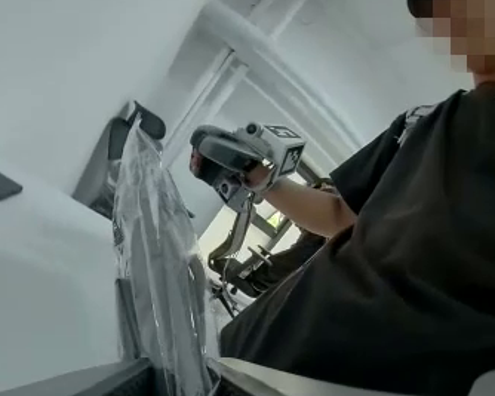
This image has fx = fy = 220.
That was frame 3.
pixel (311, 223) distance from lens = 40.9 centimetres.
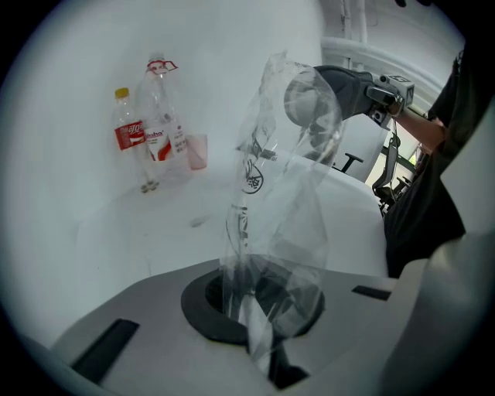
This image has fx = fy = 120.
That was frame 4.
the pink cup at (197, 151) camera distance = 32.2 centimetres.
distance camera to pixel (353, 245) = 16.5 centimetres.
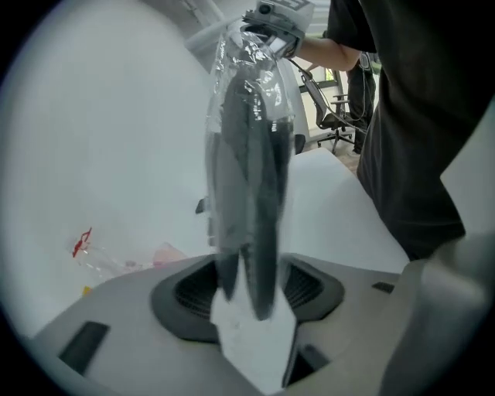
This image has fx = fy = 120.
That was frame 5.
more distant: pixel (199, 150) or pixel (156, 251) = Pixel (199, 150).
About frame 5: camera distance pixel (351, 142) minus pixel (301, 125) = -36.4 centimetres.
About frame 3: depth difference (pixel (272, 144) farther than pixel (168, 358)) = 28.6 centimetres.
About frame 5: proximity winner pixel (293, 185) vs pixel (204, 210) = Pixel (293, 185).
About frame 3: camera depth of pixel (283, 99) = 232.7 centimetres.
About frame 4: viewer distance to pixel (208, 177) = 31.4 centimetres.
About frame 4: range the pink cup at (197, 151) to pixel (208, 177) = 9.4 centimetres.
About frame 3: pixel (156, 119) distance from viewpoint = 151.3 centimetres.
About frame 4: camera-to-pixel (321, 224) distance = 20.1 centimetres.
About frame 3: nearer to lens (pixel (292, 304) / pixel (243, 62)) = Pixel (292, 304).
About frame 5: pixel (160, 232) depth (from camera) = 31.0 centimetres.
